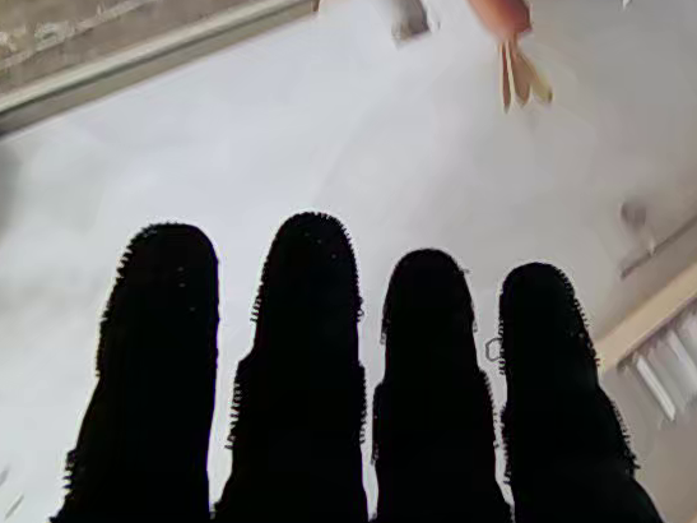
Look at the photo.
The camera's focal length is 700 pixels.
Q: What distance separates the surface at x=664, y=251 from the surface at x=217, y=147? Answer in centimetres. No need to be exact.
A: Around 50 cm.
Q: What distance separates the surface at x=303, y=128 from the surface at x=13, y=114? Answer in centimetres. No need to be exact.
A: Around 23 cm.
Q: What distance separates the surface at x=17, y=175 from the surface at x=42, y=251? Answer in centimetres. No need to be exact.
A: Around 6 cm.
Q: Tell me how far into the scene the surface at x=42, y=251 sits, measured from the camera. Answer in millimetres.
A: It's roughly 581 mm from the lens.
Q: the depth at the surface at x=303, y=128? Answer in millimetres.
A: The camera is 657 mm from the surface at x=303, y=128.
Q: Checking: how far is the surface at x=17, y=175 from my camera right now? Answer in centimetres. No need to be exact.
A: Maybe 58 cm.
